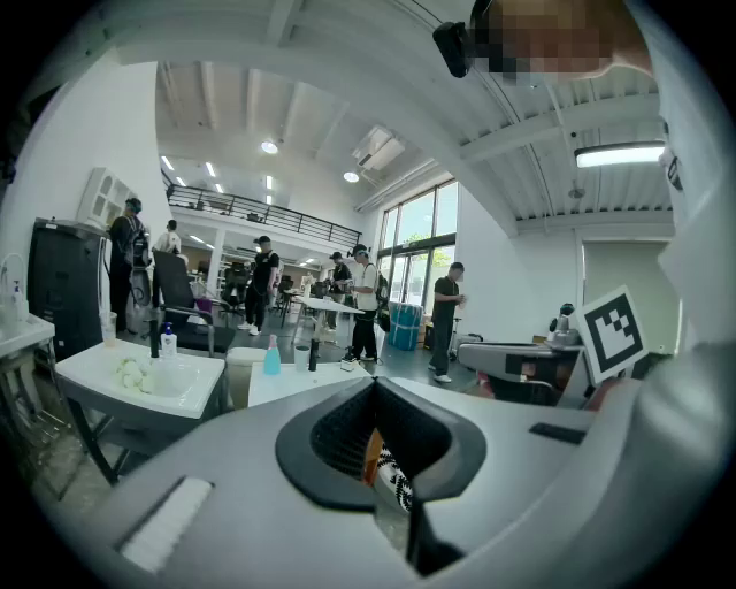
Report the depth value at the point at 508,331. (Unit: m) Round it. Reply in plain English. The depth is 2.4 m.
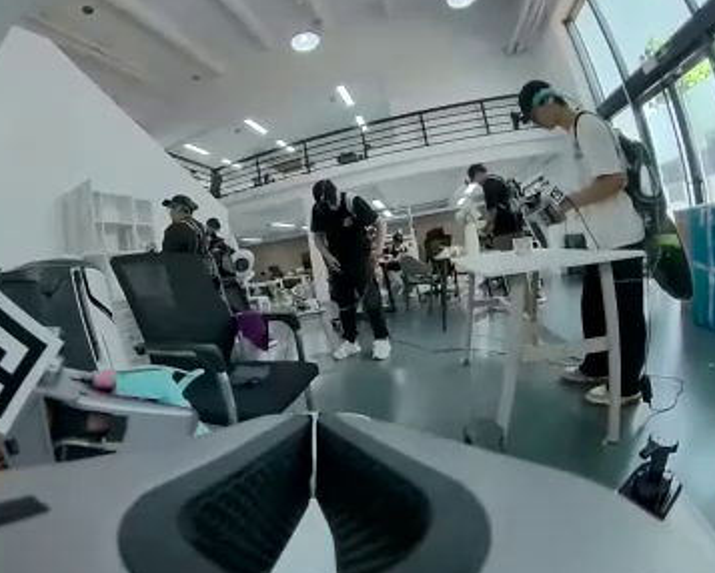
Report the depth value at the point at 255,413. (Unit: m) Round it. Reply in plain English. The depth is 0.8 m.
